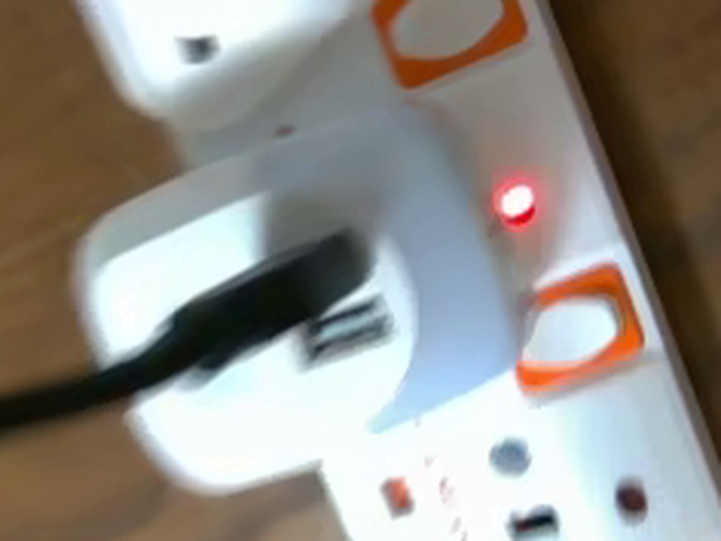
### Say how far the spot at pixel (71, 264) is from the spot at pixel (255, 456). Measure in cm.
8.9 centimeters

### How far from the camera would you say the spot at pixel (206, 136) is? Measure in cm.
17.4 centimeters

### which is nearer, the spot at pixel (423, 169) or the spot at pixel (71, 264)
the spot at pixel (423, 169)

### How far does the spot at pixel (142, 536) lie from the point of view of this shot? Measure in cm.
23.5 centimeters

### What's the camera depth reading for the spot at pixel (74, 426)? Measure in cm.
23.2 centimeters

### Camera distance of the spot at pixel (255, 456)? Measure in cm.
15.6 centimeters

### Measure the spot at pixel (423, 169) to the spot at pixel (206, 136), straight line. Measure in cm.
5.1 centimeters

